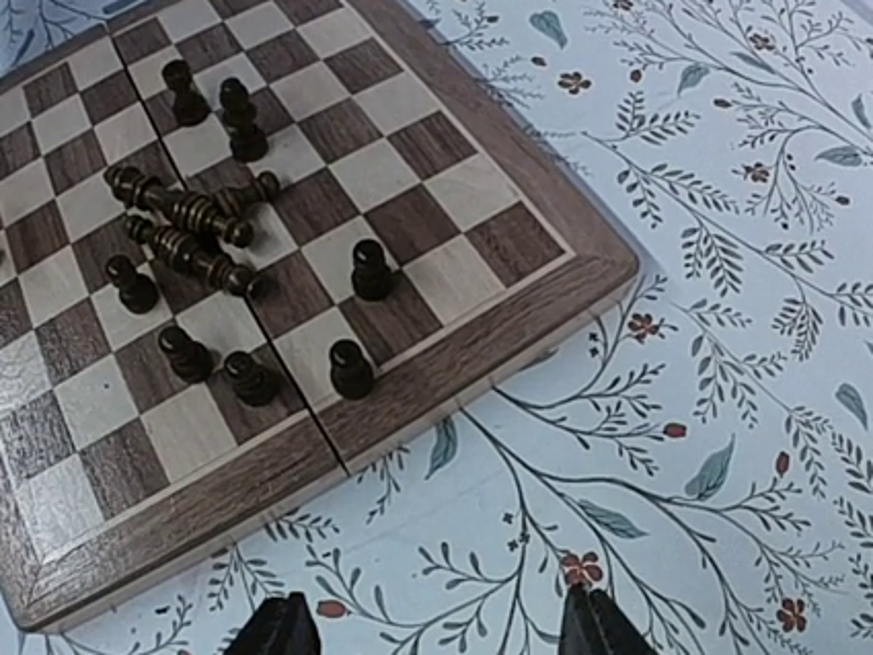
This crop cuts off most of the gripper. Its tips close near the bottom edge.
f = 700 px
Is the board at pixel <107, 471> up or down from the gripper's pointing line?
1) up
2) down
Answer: 2) down
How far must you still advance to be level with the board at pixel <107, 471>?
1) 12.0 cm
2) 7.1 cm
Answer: 1) 12.0 cm
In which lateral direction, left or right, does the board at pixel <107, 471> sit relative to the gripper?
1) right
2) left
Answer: 2) left
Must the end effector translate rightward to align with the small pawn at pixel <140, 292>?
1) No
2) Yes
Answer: 1) No
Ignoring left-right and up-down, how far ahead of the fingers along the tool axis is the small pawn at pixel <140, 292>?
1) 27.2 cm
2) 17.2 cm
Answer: 2) 17.2 cm
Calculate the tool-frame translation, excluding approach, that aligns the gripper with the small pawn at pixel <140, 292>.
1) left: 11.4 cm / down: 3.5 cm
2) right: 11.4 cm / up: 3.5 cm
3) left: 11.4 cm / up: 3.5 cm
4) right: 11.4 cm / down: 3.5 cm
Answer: 1) left: 11.4 cm / down: 3.5 cm
